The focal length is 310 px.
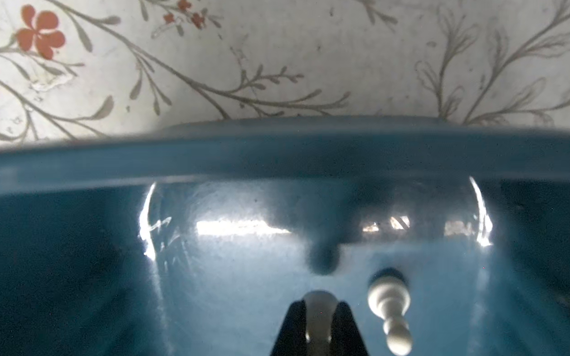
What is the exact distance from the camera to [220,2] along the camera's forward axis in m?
0.093

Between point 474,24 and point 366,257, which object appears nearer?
point 474,24

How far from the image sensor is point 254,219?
0.116 meters

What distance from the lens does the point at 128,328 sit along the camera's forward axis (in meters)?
0.131

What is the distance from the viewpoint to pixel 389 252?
0.114 metres

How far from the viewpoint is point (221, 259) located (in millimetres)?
125

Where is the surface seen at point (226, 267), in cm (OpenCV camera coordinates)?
(-2.2, 3.2, 12.6)

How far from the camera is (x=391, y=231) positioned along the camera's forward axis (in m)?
0.110

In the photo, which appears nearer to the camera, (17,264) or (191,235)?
(17,264)

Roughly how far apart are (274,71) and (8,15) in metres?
0.086

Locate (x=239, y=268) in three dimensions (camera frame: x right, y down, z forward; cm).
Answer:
(-1.7, 3.2, 12.5)

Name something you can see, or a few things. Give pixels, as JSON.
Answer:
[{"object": "teal tray", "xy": [325, 159]}]

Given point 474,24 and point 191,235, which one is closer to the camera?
point 474,24

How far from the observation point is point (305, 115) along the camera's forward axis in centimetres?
10.3

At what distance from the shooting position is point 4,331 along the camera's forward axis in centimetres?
8.8

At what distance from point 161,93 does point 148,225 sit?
1.83 inches

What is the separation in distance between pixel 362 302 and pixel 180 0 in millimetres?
121

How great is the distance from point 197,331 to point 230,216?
5.4cm
